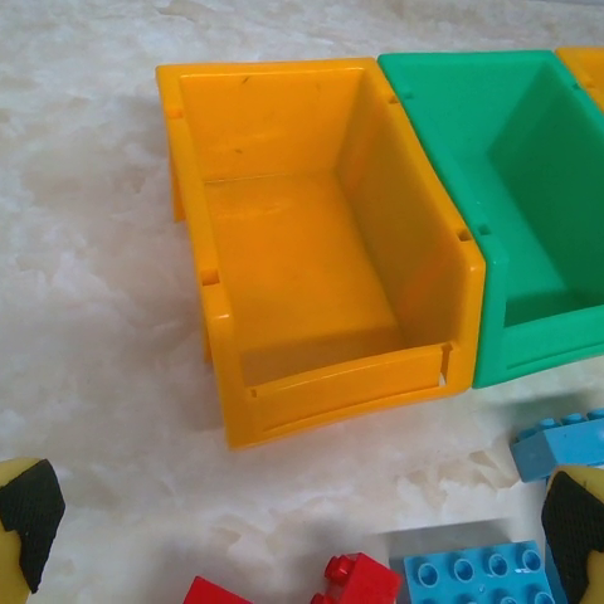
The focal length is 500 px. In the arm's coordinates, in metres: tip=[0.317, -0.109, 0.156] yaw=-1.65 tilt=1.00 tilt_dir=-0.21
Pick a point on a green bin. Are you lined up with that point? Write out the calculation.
Green bin: at (544, 214)
Where the gripper would land if lowered vertically: (235, 548)
Error right in the picture ≈ 0.184 m
Error up in the picture ≈ 0.197 m
Picture right, in the arm's axes = (cos(yaw), sin(yaw)) = (cos(-1.65), sin(-1.65)) = (-0.079, -0.997)
Picture up, in the arm's axes = (-sin(yaw), cos(yaw)) = (0.997, -0.079)
Move = error right × picture right + error up × picture up = 0.184 × (-0.079, -0.997) + 0.197 × (0.997, -0.079) = (0.182, -0.199) m
New position = tip + move = (0.317, -0.109) + (0.182, -0.199) = (0.499, -0.308) m
Length of the move = √(0.182² + (-0.199)²) = 0.270 m
Lined up (within 0.02 m)? 0.270 ≥ 0.02, so no
